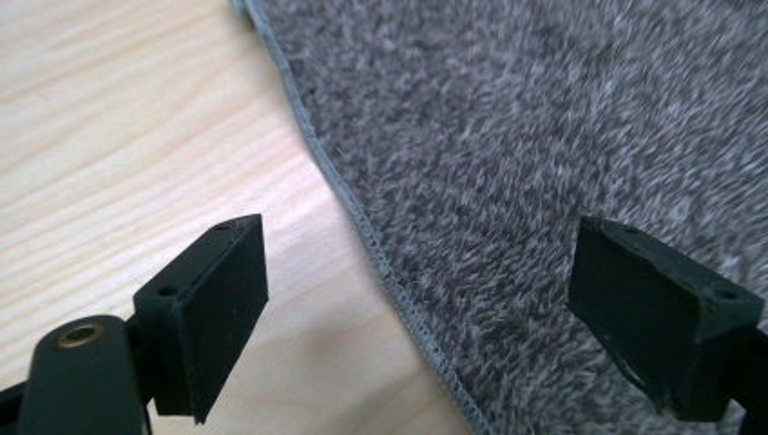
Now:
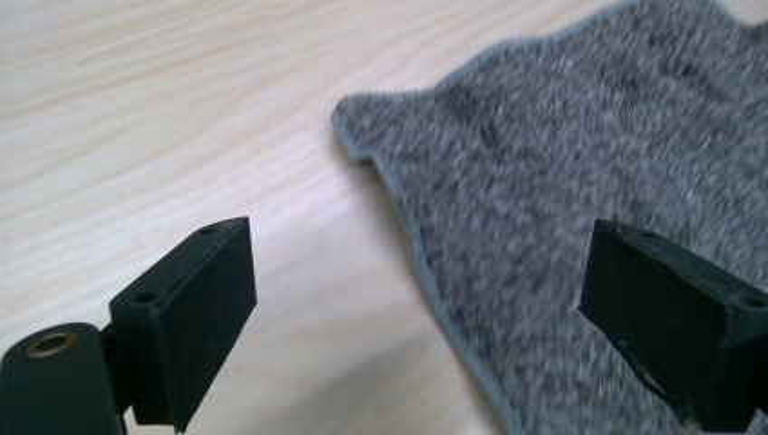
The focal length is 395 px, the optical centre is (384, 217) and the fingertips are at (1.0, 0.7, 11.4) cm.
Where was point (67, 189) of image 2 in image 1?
[35, 185]
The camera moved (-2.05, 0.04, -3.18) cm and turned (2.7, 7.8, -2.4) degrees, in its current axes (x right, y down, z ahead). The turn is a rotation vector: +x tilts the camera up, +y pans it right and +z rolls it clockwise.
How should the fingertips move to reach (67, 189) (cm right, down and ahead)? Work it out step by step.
In image 1: (35, 185)
Lens distortion: small
Corrected for the turn = (35, 185) rotated by (-2.7, -7.8, 2.4) degrees = (-71, 182)
Shift in x = -71 - 67 = -138 px
Pixels from centre = -71 - 384 = -455 px
Depth = (focal length * move right - pixels from centre * move ahead) / shift = (395 * (-2.05) - (-455) * (-3.18)) / (-138) = (-809.75 - 1446.9) / (-138) = -2256.65 / (-138) = 16.4 cm
Right of the camera = (x - centre x) * depth / focal length = (67 - 384) * 16.4 / 395 = -13.2 cm
Down from the camera = (y - centre y) * depth / focal length = (189 - 217) * 16.4 / 395 = -1.2 cm
From the fingertips = (right, down, depth) - fingertips = (-13.2, -1.2, 16.4) - (1.0, 0.7, 11.4) = (-14.2, -1.9, 5.0) cm
If I closed now, would that point be between the fingertips? no
